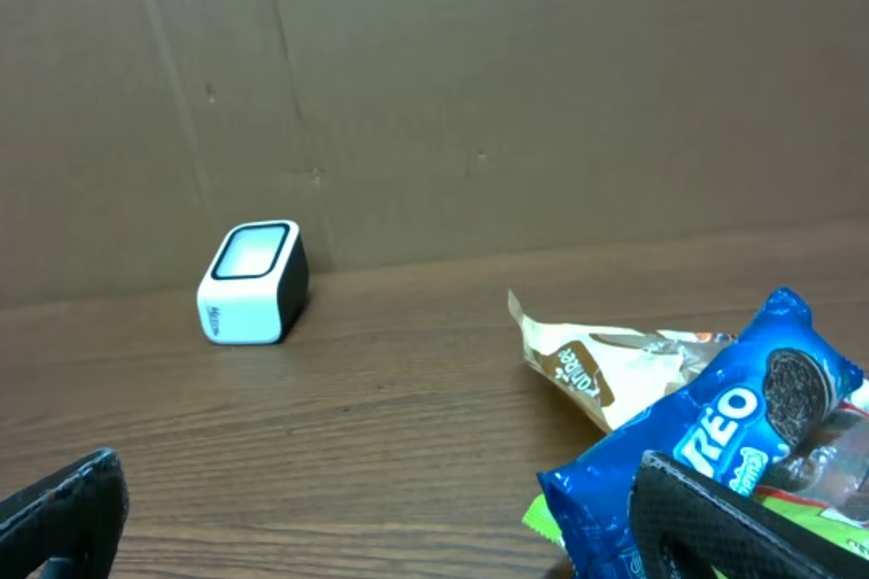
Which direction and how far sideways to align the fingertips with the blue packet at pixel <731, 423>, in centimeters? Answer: Right by 15 centimeters.
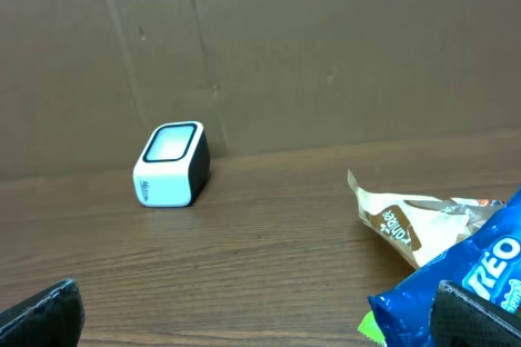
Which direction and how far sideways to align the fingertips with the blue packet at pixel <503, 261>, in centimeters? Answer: Right by 15 centimeters.
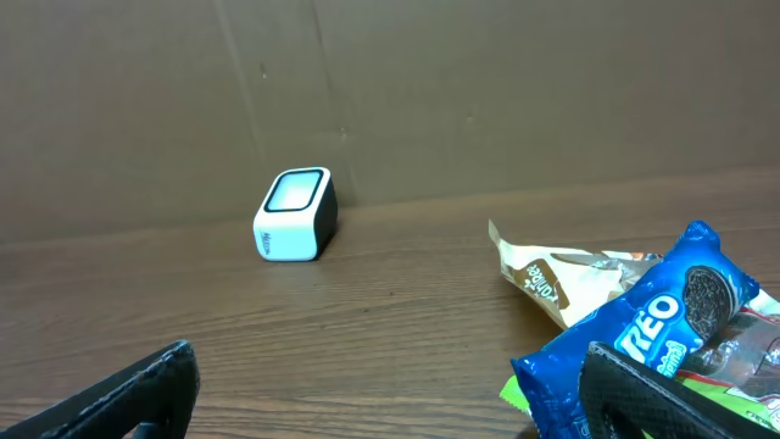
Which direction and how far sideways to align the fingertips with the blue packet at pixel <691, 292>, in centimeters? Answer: Right by 18 centimeters.
